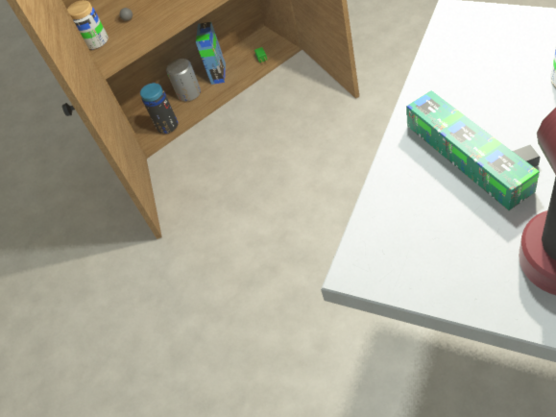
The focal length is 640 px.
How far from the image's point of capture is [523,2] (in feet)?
6.278

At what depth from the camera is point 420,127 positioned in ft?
2.613

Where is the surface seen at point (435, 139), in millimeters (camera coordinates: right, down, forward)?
(195, -85, 779)

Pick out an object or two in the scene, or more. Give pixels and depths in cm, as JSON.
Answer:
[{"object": "box", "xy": [472, 150], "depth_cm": 73.4}]

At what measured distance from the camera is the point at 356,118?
5.779 ft

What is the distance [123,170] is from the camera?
4.790 ft

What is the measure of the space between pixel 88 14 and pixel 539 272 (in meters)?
1.328

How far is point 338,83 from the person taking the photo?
6.109 feet

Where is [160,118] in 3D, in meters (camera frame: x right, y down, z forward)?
(-0.330, -0.253, 1.805)

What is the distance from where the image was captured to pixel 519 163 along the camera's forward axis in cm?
70.9

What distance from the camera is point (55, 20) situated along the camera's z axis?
1.311m

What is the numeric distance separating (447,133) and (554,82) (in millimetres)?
178

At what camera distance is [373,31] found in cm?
197.2
